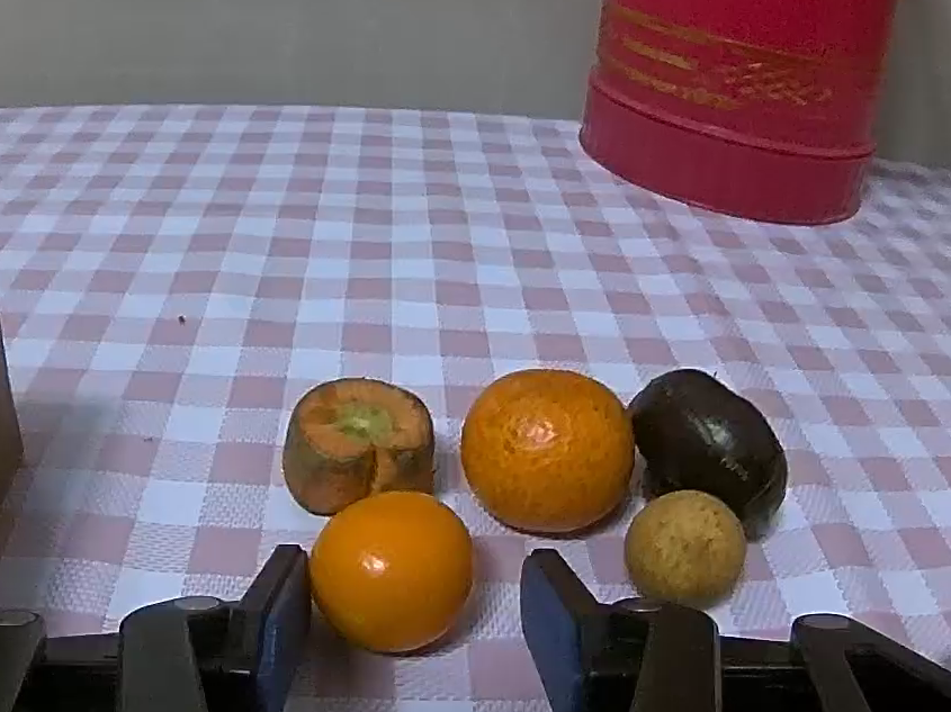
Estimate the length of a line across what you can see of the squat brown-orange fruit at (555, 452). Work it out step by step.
Real size ≈ 3.7 cm
Edge pixels: (460, 452), (633, 452)
Apparent size = 633 − 460 = 173 px
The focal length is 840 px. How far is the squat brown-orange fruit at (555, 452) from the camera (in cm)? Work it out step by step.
Distance from the camera = focal length × real size / apparent size = 840 × 3.7 / 173 = 18.0 cm
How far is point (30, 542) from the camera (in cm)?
17.2
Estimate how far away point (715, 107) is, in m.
0.337
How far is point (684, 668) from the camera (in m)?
0.085
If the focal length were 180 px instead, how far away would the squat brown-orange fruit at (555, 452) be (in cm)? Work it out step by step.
Distance from the camera = focal length × real size / apparent size = 180 × 3.7 / 173 = 3.8 cm
